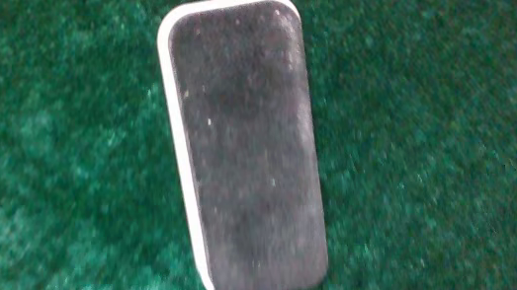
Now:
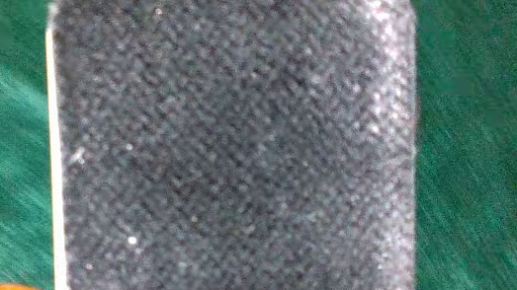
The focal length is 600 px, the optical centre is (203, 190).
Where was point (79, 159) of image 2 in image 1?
moved
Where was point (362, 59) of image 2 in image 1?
moved
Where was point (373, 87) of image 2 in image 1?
moved
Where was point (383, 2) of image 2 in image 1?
moved
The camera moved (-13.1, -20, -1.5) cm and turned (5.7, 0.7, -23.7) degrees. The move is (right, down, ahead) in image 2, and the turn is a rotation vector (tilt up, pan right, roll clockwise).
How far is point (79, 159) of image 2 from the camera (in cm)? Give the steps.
Match in image 1: it moved, so can't triangulate
Estimated depth ~ 7.7 cm
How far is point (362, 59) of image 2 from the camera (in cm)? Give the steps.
Match in image 1: it moved, so can't triangulate
Estimated depth ~ 7.5 cm
